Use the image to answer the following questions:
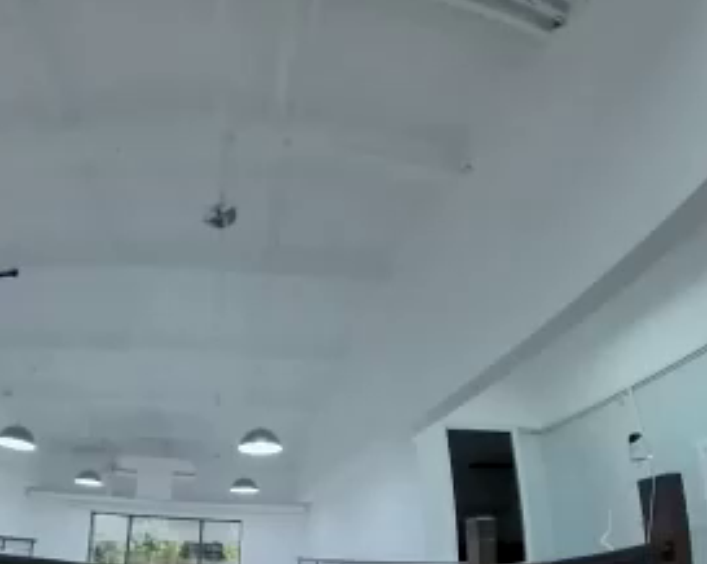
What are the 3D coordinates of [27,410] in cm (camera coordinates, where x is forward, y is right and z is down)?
(518.7, -583.5, 200.9)

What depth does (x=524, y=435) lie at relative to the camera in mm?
4981

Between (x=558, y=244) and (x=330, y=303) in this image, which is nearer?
(x=558, y=244)

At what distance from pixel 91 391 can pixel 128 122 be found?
4555 mm

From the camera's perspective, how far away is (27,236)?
3.225 meters

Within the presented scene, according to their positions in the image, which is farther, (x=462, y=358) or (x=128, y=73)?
(x=462, y=358)

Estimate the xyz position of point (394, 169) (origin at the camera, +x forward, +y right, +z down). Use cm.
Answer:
(362.7, 37.1, -97.1)

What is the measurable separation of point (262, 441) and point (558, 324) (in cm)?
374.2

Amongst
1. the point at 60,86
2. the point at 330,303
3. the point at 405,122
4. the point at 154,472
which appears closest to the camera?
the point at 60,86

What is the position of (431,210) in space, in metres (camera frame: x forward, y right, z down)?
(4.031, 0.743, -0.684)

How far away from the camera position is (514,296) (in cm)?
284.2

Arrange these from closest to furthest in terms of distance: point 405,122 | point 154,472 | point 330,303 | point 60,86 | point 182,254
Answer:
point 60,86 < point 405,122 < point 182,254 < point 330,303 < point 154,472

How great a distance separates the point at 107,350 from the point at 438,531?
4807 millimetres

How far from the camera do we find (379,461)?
5125 mm

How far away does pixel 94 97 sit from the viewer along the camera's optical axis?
256.8cm

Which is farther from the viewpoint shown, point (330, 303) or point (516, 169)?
point (330, 303)

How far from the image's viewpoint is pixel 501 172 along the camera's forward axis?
10.290 ft

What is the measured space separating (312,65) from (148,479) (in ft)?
23.598

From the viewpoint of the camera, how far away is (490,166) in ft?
10.684

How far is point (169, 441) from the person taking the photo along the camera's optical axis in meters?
6.678

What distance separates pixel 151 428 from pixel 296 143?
19.037ft

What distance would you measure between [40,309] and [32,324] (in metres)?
0.382

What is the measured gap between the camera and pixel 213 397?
5.950 meters
